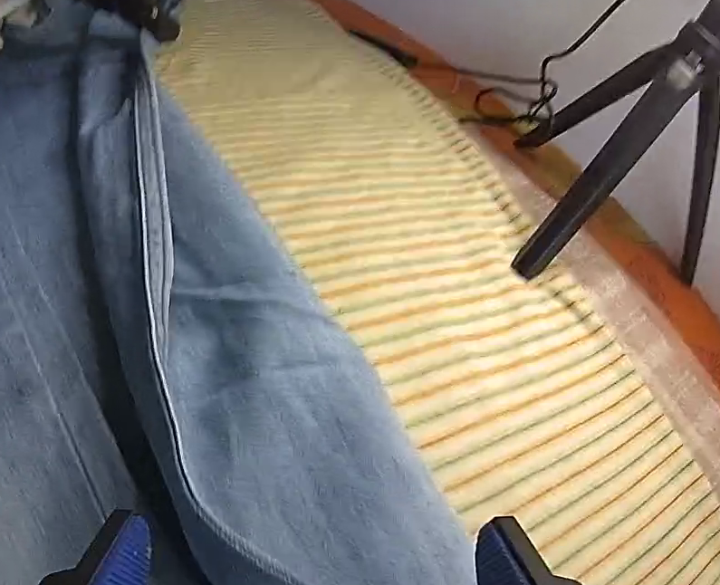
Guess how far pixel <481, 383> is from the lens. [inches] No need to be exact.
About 9 in
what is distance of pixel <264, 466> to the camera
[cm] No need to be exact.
About 16 cm
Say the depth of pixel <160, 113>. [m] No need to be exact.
About 0.26 m
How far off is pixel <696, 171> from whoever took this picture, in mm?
About 306 mm
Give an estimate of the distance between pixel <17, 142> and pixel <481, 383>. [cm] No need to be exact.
About 25 cm
